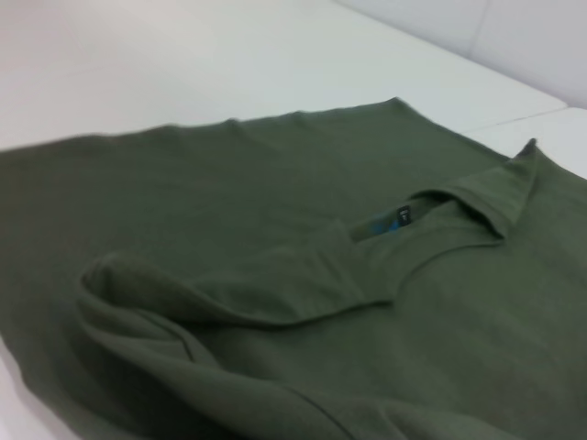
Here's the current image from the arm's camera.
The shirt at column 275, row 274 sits 355 millimetres from the camera.
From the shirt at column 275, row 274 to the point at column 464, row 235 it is 177 millimetres.
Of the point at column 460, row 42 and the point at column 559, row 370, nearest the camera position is the point at column 559, row 370.
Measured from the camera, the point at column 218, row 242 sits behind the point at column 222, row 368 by 93 millimetres.
